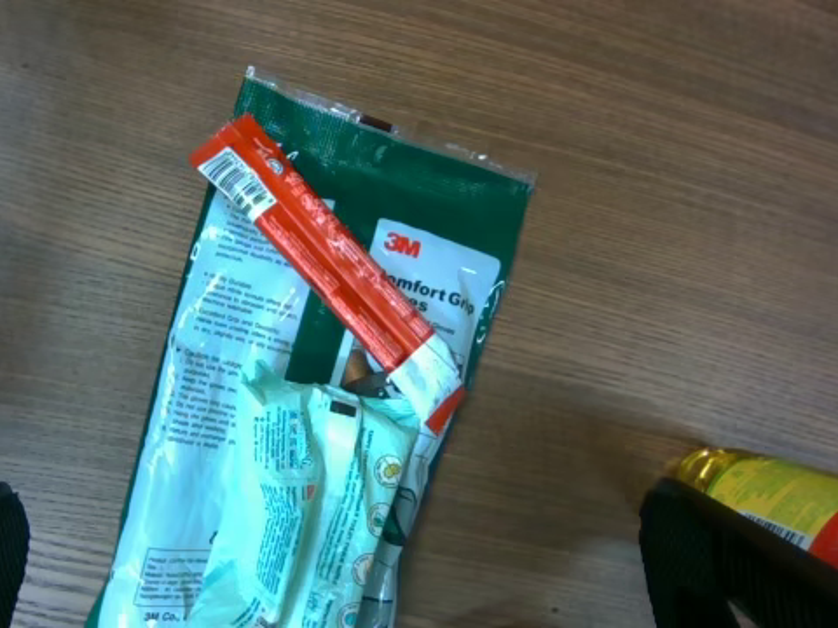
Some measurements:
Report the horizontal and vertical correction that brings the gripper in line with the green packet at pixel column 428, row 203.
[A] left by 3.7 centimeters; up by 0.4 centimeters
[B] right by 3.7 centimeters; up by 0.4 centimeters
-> [B]
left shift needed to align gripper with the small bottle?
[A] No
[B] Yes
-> [A]
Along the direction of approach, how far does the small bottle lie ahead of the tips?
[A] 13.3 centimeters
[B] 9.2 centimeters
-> [B]
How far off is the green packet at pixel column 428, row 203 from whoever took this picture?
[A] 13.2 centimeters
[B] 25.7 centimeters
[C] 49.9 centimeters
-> [B]
